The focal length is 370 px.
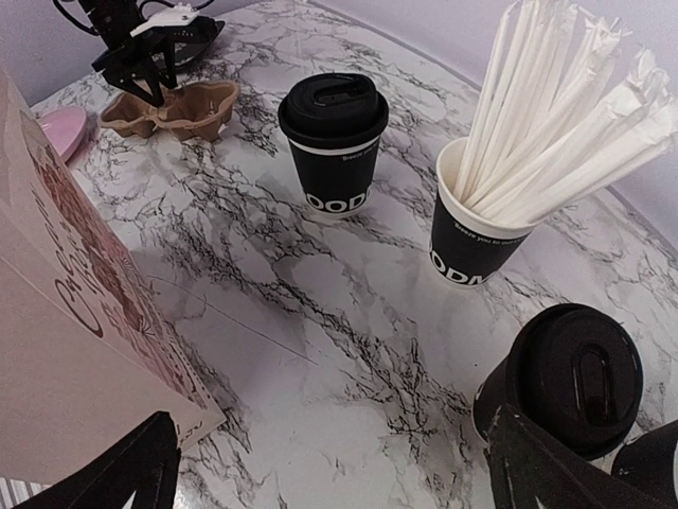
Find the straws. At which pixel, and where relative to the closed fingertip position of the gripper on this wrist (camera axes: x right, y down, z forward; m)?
[551, 106], offset (0.137, -0.142, 0.093)

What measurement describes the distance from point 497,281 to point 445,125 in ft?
0.736

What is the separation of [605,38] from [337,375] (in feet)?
0.961

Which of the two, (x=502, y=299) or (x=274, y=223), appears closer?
(x=502, y=299)

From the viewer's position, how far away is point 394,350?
11.06 inches

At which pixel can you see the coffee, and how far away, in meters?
(334,137), 0.258 meters

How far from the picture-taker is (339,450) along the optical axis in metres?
0.240

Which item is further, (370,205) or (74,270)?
(370,205)

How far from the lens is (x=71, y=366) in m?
0.102

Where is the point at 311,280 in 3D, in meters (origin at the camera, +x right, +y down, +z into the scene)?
(-0.016, 0.025, 0.319)

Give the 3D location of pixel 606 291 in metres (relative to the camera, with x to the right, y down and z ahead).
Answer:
(0.280, 0.040, 0.296)

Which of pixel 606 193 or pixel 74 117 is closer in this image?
pixel 606 193

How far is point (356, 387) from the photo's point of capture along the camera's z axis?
0.873 feet

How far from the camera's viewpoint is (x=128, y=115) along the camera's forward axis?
445 millimetres

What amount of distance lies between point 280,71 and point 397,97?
191mm

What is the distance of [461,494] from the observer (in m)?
0.215

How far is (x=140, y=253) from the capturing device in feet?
1.121

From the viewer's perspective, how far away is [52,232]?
0.120 metres

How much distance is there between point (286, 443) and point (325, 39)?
2.043 ft
